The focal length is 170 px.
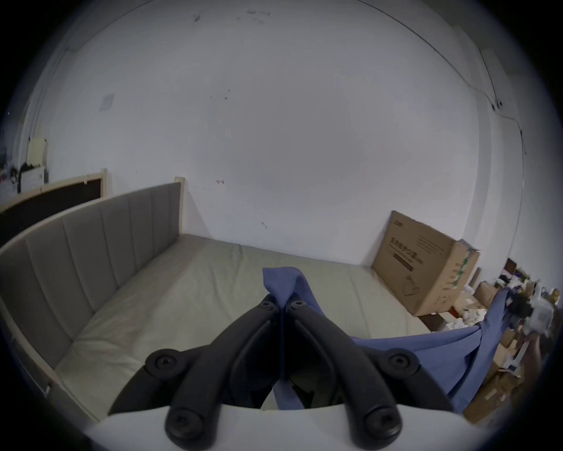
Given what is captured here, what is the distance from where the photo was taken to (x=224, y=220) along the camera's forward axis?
1078mm

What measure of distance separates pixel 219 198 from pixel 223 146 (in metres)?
0.336

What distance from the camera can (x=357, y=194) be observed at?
1069 millimetres

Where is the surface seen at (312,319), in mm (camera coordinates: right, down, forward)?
(16, 47, 76)

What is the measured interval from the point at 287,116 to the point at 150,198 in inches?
35.32

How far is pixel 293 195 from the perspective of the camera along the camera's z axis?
41.47 inches

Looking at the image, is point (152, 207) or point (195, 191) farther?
point (195, 191)

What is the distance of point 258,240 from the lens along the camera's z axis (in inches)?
44.69

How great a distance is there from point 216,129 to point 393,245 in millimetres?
1456

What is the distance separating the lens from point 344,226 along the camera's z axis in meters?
1.140

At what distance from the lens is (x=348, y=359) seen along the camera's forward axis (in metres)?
0.047

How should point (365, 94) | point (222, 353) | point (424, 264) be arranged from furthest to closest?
point (365, 94), point (424, 264), point (222, 353)

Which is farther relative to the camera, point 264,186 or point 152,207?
point 264,186

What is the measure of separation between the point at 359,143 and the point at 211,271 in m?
1.183

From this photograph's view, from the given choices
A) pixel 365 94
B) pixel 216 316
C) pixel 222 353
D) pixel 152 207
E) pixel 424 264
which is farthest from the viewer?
pixel 365 94

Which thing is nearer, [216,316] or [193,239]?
[216,316]

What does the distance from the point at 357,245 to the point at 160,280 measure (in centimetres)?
128.3

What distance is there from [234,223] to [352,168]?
2.863ft

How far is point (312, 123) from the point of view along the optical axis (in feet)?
2.982

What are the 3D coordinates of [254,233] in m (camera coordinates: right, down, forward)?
(-0.181, 0.049, 1.119)

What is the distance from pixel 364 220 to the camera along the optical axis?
1132mm

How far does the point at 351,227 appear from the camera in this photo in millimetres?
1145

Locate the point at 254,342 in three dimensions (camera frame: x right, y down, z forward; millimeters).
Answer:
(-12, 52, 63)
